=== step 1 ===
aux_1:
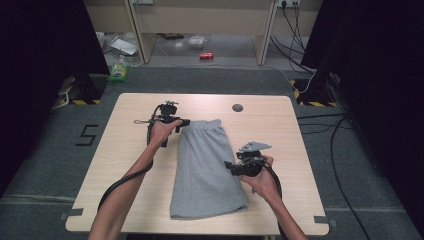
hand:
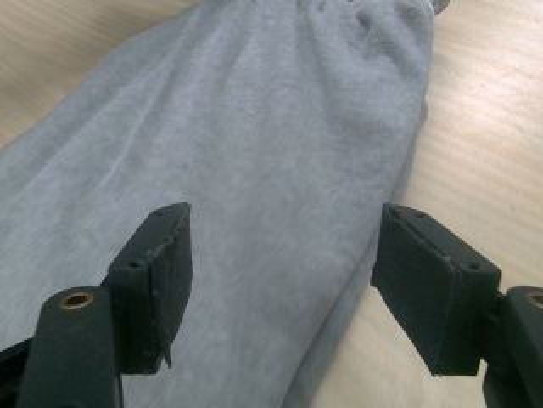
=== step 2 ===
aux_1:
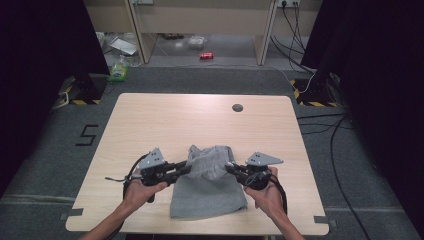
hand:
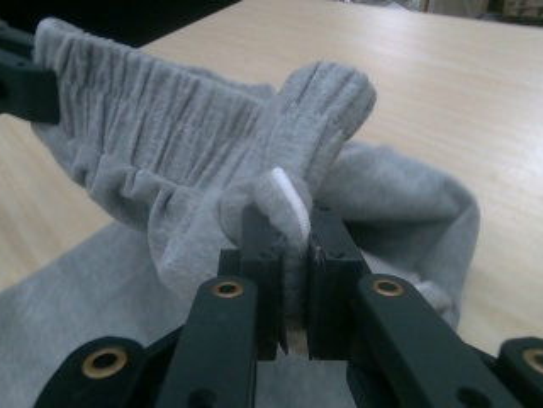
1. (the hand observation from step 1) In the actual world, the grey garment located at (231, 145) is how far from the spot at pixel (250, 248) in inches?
about 2.6 inches
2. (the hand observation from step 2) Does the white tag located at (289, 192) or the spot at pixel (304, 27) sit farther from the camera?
the spot at pixel (304, 27)
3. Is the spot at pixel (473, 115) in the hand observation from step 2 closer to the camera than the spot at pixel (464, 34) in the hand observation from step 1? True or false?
false
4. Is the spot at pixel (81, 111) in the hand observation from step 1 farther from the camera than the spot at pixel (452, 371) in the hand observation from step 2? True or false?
true
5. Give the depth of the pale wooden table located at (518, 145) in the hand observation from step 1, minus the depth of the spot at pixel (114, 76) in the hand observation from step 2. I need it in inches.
2.0 inches
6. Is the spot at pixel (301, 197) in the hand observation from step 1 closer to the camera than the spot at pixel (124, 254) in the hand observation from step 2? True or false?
true
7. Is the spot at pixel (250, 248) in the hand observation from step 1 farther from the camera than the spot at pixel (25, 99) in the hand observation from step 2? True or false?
true
